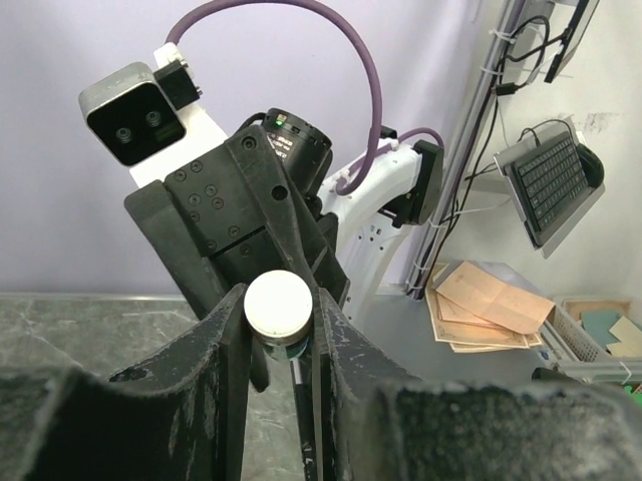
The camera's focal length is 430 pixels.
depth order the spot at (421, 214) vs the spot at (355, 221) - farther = the spot at (421, 214)
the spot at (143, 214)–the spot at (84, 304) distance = 28 inches
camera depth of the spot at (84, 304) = 32 inches
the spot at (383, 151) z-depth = 20 inches
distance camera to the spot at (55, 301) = 32 inches
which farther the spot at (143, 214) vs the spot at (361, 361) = the spot at (143, 214)
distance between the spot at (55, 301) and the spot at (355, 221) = 26 inches
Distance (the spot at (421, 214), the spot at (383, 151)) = 4 inches
